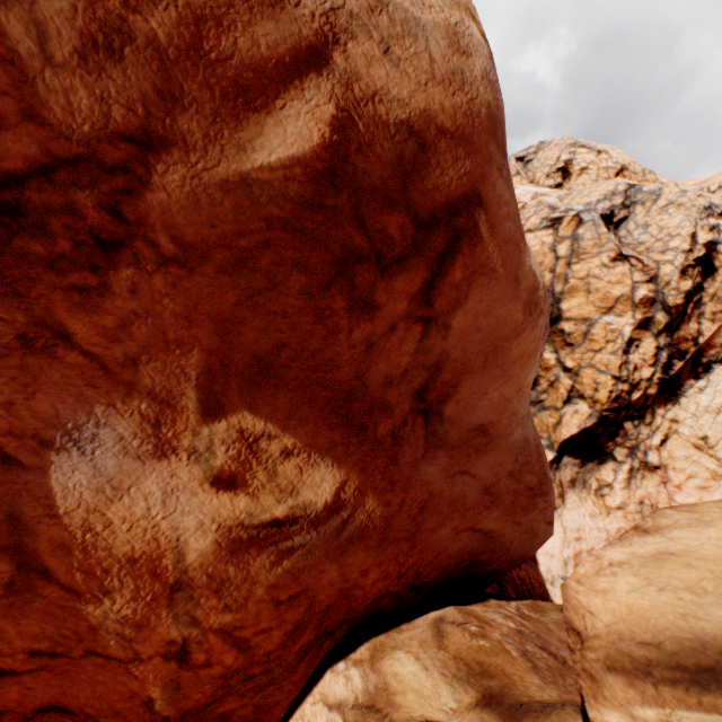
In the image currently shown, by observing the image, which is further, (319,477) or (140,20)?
(319,477)

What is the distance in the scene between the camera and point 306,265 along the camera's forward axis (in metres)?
3.86

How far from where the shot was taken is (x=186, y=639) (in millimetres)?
4309

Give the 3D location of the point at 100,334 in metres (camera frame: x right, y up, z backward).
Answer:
(-2.54, 0.26, -3.53)

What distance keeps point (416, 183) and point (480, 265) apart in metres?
1.37

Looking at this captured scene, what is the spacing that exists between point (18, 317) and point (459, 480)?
20.0ft

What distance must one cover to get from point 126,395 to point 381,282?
3001mm

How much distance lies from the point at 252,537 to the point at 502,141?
20.1 ft

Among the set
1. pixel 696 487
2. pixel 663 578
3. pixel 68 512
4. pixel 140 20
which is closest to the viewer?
pixel 140 20

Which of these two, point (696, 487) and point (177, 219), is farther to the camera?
point (696, 487)

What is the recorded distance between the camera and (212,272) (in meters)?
3.68

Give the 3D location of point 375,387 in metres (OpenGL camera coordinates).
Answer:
(0.19, -0.36, -4.88)

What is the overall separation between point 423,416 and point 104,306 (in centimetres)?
421

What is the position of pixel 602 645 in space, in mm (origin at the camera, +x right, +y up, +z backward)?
(1962, -2310, -2928)

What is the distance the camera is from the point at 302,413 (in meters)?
4.57

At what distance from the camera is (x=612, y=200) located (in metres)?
23.1

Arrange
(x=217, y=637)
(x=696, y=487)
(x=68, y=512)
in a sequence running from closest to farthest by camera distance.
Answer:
(x=68, y=512) → (x=217, y=637) → (x=696, y=487)

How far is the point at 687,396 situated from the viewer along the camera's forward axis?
853 inches

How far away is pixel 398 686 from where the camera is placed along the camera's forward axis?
4.73 metres

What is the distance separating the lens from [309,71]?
339cm

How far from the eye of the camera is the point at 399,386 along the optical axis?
504 cm

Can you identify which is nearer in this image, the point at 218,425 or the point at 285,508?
the point at 218,425

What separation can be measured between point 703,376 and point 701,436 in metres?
3.56
